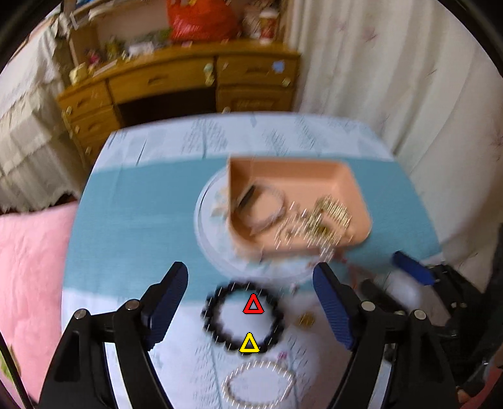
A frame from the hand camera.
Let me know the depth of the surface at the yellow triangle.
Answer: 17.6 cm
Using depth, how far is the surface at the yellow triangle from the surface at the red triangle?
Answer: 4.7 cm
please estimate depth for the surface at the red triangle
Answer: 20.2 cm
